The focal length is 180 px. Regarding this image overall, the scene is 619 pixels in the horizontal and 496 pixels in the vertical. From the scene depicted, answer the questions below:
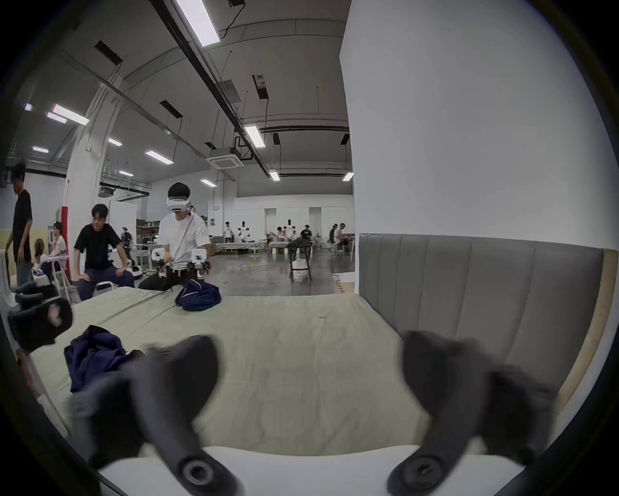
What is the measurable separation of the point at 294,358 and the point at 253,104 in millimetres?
6687

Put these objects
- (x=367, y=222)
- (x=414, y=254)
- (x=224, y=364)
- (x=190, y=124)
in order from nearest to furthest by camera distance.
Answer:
(x=224, y=364), (x=414, y=254), (x=367, y=222), (x=190, y=124)

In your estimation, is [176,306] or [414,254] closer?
[414,254]

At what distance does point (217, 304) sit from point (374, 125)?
1.456 metres

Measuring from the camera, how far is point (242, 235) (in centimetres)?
753.8

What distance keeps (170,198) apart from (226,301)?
899 mm

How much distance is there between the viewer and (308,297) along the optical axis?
1088mm

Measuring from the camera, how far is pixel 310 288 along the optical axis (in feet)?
9.643

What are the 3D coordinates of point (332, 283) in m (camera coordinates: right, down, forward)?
(0.415, 0.613, 3.214)

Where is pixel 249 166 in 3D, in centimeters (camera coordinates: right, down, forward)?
(-278.5, -378.5, 762.1)

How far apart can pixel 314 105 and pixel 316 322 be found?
639.1 centimetres

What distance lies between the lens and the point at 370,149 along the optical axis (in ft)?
3.543

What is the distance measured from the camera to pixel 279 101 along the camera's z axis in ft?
15.008

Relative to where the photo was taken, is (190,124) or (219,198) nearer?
(190,124)

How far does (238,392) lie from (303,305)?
0.631 metres

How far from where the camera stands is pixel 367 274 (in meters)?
0.962

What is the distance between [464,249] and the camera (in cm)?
32.7

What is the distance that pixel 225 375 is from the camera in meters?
0.402

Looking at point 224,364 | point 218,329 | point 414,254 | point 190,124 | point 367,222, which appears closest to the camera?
point 224,364

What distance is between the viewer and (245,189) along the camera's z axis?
764.4 centimetres

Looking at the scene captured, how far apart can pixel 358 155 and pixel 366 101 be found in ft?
1.476

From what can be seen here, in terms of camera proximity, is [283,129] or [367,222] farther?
[283,129]

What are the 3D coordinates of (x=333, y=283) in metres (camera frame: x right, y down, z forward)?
(0.425, 0.614, 3.156)
